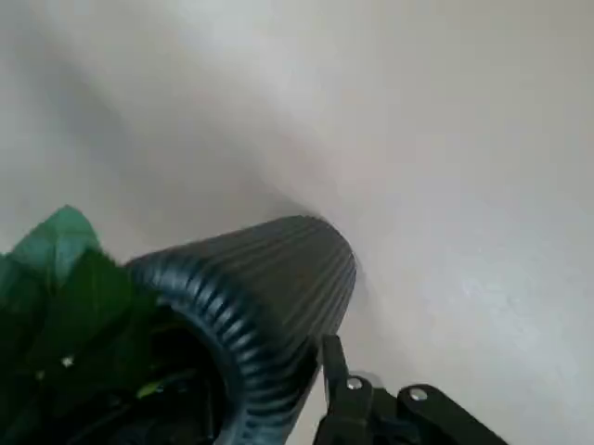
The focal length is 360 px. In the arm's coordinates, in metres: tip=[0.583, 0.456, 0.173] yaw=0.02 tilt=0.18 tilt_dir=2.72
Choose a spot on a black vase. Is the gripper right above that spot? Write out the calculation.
Black vase: at (263, 289)
Spot straight below the gripper: (278, 349)
Gap right in the picture ≈ 0.001 m
Gap up in the picture ≈ 0.032 m
Picture right, in the arm's axes = (cos(yaw), sin(yaw)) = (cos(0.02), sin(0.02)) = (1.000, 0.020)
Picture up, in the arm's axes = (-sin(yaw), cos(yaw)) = (-0.020, 1.000)
Move = gap right · picture right + gap up · picture up = 0.001 · (1.000, 0.020) + 0.032 · (-0.020, 1.000) = (0.000, 0.032) m
New position = tip + move = (0.583, 0.456) + (0.000, 0.032) = (0.583, 0.488) m
Distance to move = √(0.000² + 0.032²) = 0.032 m
Lined up (within 0.02 m)? 0.032 ≥ 0.02, so no
